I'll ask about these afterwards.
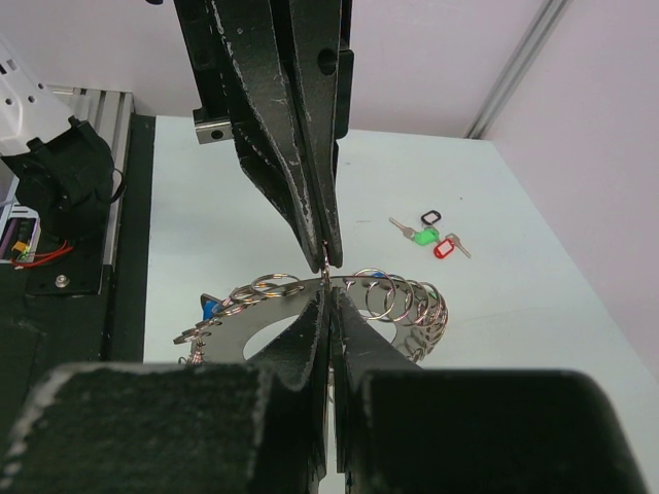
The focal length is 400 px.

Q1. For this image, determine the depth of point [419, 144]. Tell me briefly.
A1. 84.1 centimeters, roughly.

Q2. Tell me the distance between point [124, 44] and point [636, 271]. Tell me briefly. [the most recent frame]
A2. It comes to 89.2 centimeters.

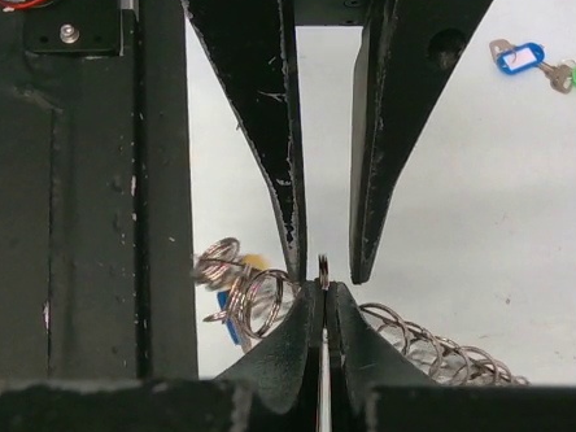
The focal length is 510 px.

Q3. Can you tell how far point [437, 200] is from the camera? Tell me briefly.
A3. 41.2 centimeters, roughly.

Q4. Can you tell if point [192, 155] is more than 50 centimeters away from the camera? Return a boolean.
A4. False

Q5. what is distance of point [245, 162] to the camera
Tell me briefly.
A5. Approximately 41.2 centimeters.

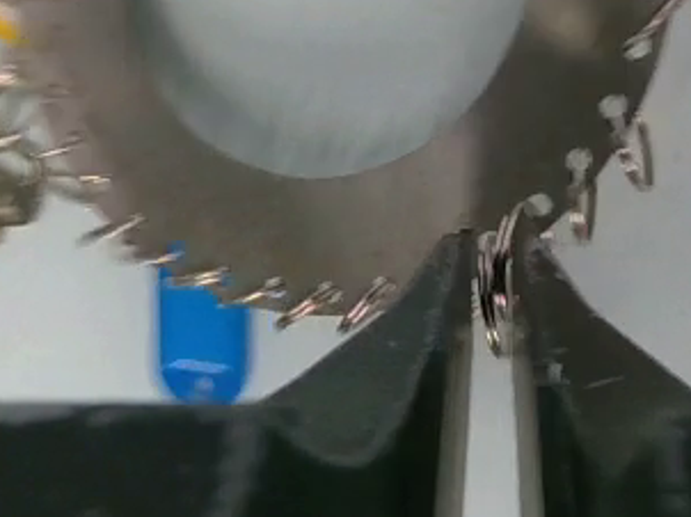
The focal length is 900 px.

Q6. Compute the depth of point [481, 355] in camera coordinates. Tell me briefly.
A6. About 20.5 centimeters from the camera.

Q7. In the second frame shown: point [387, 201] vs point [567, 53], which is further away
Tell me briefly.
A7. Point [567, 53], I'd say.

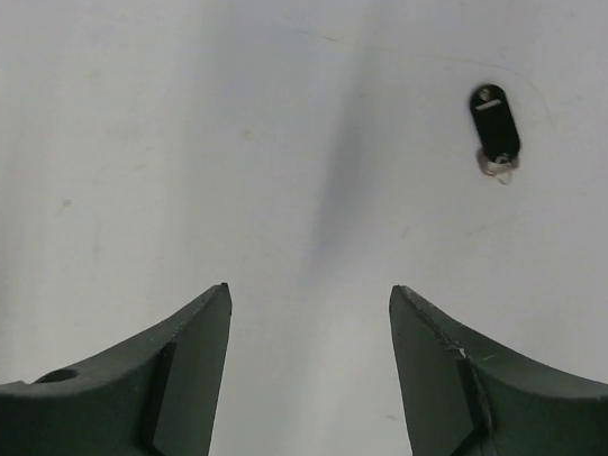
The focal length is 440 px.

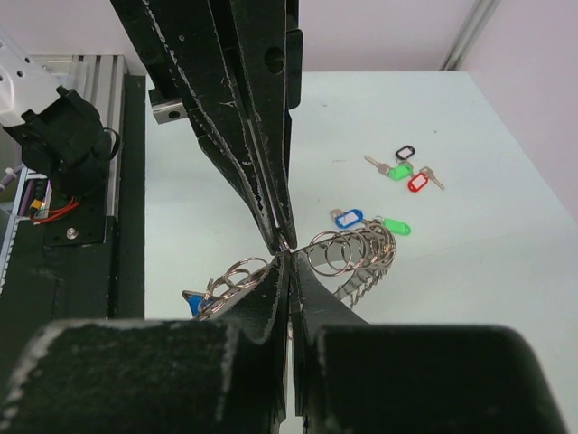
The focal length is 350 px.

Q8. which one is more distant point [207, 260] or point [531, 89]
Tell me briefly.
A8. Point [531, 89] is the farther one.

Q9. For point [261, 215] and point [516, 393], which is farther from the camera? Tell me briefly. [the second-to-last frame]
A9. Point [261, 215].

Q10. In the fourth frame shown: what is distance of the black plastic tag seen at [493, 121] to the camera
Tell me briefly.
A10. Estimated at 27.1 centimeters.

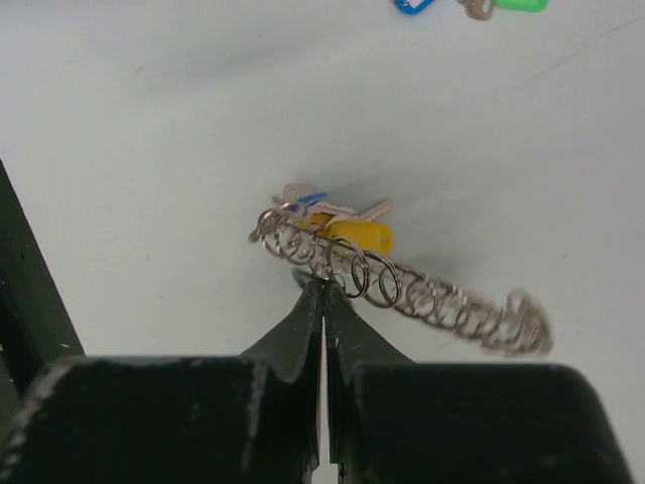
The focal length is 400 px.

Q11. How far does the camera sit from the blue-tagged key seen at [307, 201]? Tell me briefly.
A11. The depth is 26.2 centimeters.

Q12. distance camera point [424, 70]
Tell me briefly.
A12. It's 27.8 centimeters away.

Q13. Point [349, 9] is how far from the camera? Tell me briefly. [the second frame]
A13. I'd say 13.6 centimeters.

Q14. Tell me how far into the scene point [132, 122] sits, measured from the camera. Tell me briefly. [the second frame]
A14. Its depth is about 41.0 centimeters.

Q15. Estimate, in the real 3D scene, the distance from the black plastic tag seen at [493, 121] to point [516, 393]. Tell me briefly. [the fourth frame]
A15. Estimated: 24.6 centimeters.

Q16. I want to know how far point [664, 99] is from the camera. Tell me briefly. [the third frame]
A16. Depth: 18.0 centimeters.

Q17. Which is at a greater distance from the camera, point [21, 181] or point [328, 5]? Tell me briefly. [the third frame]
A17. Point [21, 181], I'd say.

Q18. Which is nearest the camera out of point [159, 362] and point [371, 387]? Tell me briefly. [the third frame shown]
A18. Pretty sure it's point [371, 387].

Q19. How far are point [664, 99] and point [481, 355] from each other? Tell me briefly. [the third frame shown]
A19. approx 7.1 centimeters

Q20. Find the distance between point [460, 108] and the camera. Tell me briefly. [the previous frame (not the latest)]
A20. Its depth is about 73.6 centimeters.

